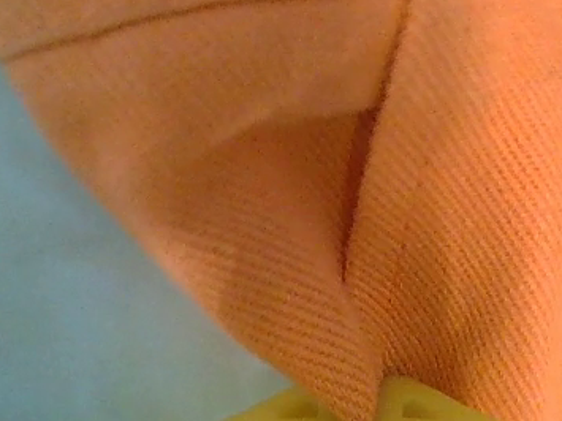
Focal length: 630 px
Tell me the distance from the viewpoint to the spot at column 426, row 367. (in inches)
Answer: 3.6
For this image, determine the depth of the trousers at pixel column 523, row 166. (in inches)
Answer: 3.4
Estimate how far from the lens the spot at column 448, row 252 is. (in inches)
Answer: 3.4
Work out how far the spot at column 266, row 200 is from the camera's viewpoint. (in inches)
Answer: 3.2
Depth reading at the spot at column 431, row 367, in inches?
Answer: 3.6
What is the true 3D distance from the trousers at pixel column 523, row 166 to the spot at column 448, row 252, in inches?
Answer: 0.6
